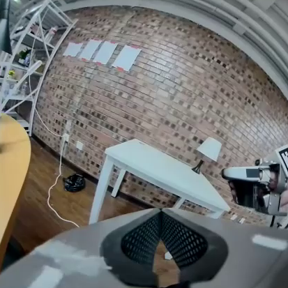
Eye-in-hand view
The depth of point 164,143 is 107.0 centimeters.
Point 165,193 lies at a distance from point 118,131 of about 89.4 centimeters.
The depth of point 61,127 is 125.8 centimeters.
From where the picture was taken, point 118,131 is about 113.5 centimeters away.
